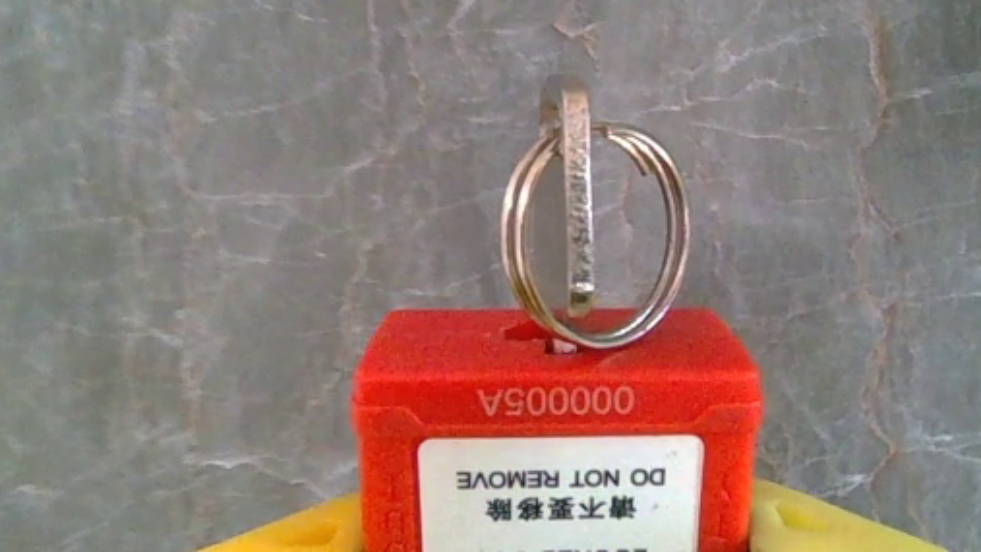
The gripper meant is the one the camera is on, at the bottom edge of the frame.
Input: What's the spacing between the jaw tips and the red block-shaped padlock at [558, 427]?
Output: Approx. 2.9 centimetres
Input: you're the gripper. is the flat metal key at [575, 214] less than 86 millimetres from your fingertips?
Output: Yep
